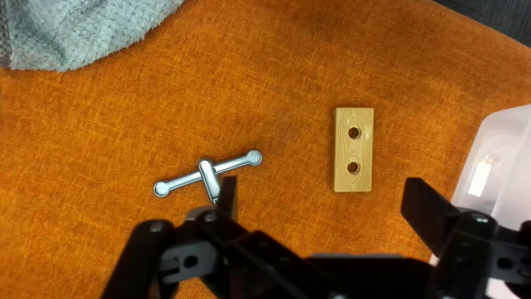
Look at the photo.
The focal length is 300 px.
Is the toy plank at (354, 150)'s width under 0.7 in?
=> no
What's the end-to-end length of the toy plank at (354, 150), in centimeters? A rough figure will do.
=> It comes to about 9 cm.
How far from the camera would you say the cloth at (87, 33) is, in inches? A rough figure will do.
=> 11 in.
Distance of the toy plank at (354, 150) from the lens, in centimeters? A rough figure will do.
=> It's 31 cm away.
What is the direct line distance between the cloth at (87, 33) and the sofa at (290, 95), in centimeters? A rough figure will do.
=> That's roughly 20 cm.
